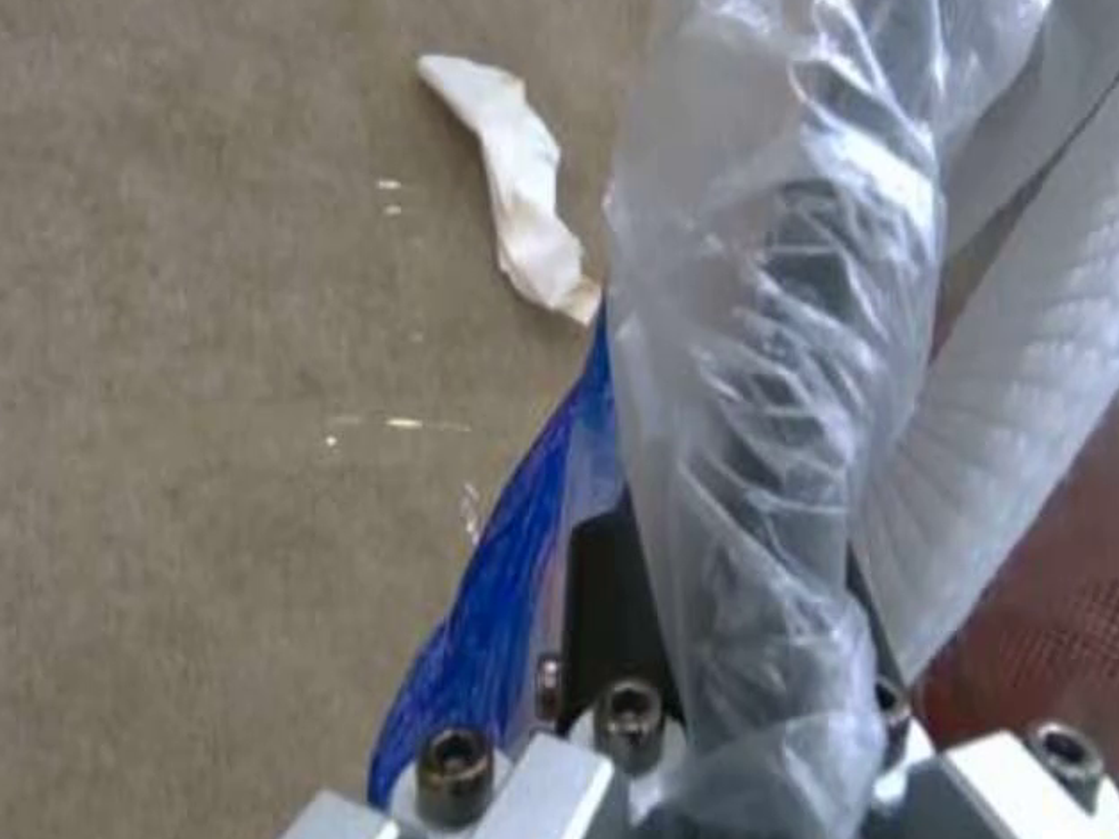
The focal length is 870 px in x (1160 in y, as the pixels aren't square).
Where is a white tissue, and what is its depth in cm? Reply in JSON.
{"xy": [517, 182], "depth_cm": 68.6}
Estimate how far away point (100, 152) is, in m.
0.580
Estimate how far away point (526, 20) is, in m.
0.864
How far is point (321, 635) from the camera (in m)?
0.495
